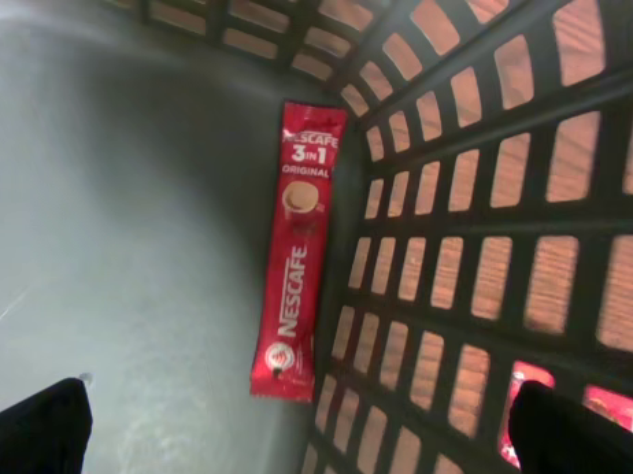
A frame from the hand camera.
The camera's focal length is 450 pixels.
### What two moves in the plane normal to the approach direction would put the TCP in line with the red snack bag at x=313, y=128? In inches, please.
Right: 0.4 inches, up: 1.0 inches.

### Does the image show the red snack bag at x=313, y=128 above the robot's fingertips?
Yes.

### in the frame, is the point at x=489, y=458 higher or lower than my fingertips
Lower.

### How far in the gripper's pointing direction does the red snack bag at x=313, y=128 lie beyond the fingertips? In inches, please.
6.6 inches.

